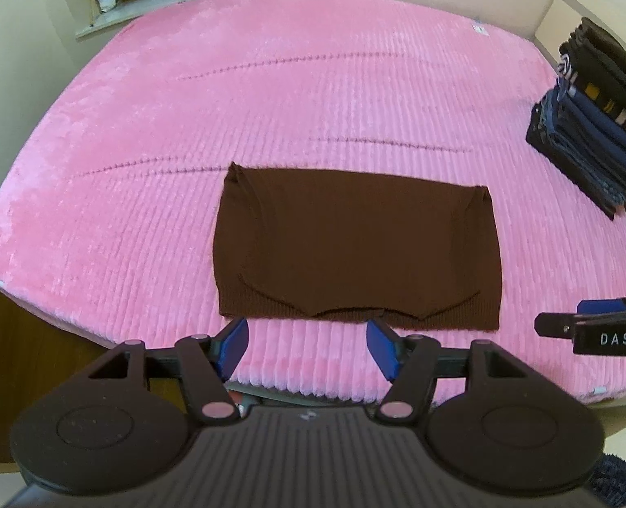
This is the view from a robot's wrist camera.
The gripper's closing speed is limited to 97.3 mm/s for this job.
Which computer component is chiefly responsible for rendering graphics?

The graphics processing unit (GPU)

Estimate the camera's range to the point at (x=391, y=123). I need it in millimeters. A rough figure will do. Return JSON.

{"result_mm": 564}

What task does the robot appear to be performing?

Folding clothes

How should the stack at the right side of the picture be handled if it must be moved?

Support it from underneath and keep it level so that the layers do not slide apart.

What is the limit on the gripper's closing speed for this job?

97.3 mm/s

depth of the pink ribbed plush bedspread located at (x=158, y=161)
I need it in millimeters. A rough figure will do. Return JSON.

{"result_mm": 540}

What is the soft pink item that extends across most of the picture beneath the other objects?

It is a plush, ribbed bed covering.

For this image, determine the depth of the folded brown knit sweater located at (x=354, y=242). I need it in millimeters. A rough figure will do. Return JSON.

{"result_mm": 445}

